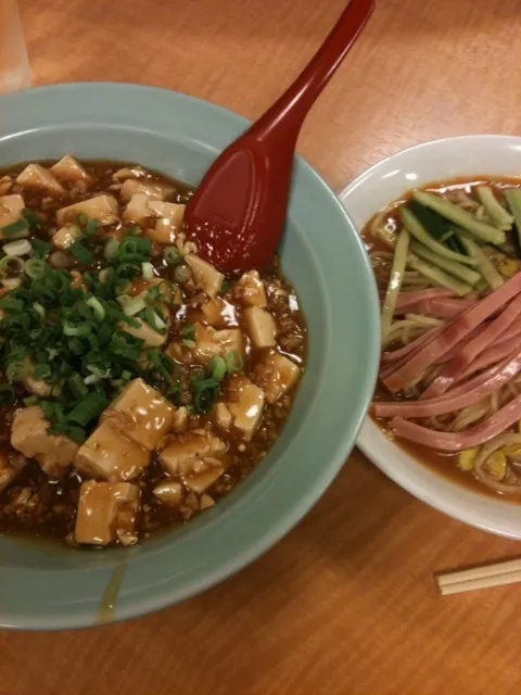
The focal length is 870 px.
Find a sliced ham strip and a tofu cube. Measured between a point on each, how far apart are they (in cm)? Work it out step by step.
Sliced ham strip: pixel (437, 307), depth ≈ 44.9 cm
Tofu cube: pixel (111, 455), depth ≈ 36.1 cm
Offset in the image plane ≈ 16.6 cm
Depth offset = 44.9 − 36.1 = 8.8 cm
Straight-line distance = √(offset in the image plane² + depth offset²) = √(16.6² + 8.8²) = 18.8 cm
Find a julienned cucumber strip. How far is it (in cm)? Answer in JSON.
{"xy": [460, 217], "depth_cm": 46.3}
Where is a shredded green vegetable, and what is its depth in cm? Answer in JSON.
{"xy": [395, 280], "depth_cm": 45.6}
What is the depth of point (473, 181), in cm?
48.5
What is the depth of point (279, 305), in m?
0.40
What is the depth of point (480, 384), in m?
0.43
